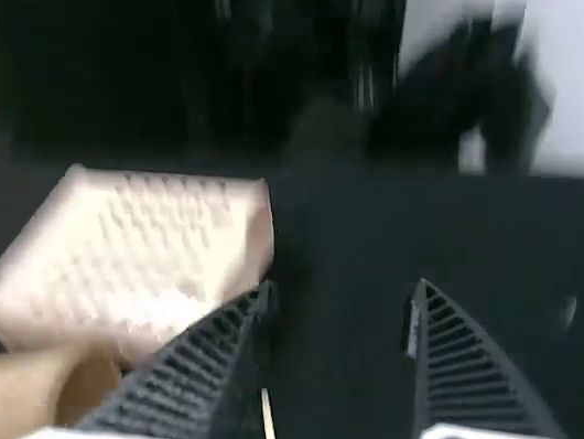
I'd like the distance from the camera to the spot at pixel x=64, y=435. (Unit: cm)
7.9 cm
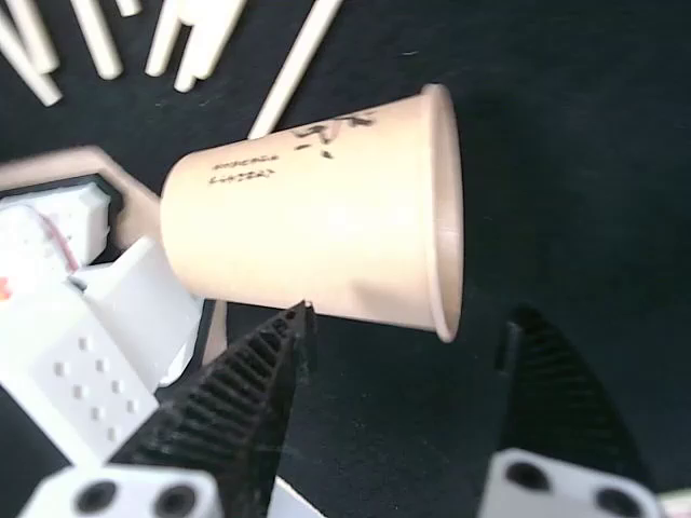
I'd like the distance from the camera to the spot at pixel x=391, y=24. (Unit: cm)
16.2 cm
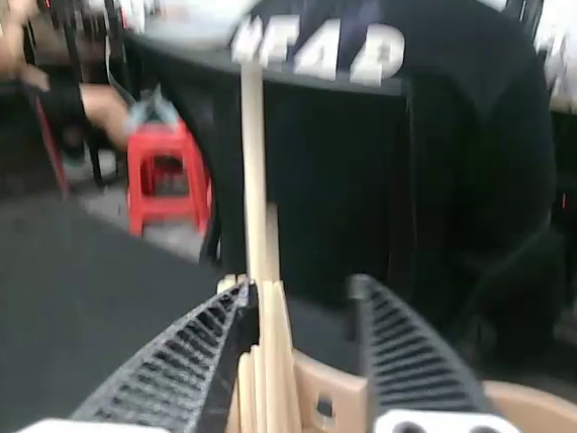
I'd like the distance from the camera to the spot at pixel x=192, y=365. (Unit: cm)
9.3 cm
